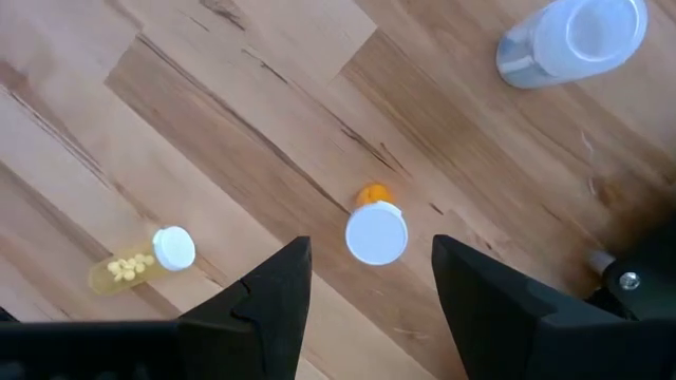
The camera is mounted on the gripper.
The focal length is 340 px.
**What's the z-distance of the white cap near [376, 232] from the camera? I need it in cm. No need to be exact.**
14 cm, roughly.

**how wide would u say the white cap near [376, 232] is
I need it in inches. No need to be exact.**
Maybe 1 in.

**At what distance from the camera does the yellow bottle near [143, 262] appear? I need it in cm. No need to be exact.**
Approximately 23 cm.

